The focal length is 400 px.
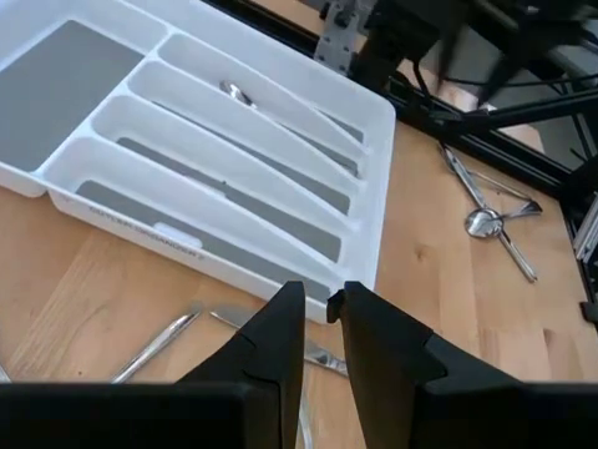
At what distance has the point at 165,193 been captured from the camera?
1.072 ft

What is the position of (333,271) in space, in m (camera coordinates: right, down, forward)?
(0.031, 0.042, 0.365)

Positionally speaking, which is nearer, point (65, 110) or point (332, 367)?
point (332, 367)

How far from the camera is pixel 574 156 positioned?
633mm

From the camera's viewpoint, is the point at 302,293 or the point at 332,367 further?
the point at 332,367

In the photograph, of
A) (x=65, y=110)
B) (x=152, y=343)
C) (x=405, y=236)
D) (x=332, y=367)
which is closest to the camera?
(x=152, y=343)

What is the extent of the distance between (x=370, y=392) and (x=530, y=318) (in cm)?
45.5

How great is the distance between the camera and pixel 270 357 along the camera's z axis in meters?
0.063

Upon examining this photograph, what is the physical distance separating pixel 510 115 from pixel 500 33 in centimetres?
41.2

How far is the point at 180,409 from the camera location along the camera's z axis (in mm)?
34

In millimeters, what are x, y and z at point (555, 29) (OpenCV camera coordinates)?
(181, -138, 288)

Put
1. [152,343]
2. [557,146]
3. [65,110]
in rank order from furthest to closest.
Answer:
[557,146]
[65,110]
[152,343]

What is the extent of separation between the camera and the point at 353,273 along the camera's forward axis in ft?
1.190

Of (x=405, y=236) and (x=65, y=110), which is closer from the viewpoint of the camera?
(x=65, y=110)

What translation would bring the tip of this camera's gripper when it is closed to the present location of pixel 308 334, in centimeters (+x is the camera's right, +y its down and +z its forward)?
(-0.1, 7.2, 22.7)

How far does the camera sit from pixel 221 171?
14.30 inches

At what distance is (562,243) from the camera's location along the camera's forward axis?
566mm

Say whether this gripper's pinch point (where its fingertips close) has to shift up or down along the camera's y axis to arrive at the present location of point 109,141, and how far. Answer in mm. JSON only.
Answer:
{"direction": "up", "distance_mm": 84}

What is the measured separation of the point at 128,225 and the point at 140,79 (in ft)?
0.495

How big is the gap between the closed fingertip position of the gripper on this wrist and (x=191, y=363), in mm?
216

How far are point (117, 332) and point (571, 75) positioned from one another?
982mm

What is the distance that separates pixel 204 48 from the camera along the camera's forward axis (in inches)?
16.22

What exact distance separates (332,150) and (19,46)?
1.053 ft

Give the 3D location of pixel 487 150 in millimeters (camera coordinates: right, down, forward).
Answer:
(277, -109, 596)

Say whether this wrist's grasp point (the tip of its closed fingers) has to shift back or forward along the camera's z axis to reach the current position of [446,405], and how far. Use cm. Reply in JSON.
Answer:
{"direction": "back", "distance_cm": 5.8}

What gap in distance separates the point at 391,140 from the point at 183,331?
0.301 meters

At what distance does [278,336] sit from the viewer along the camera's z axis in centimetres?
7.1
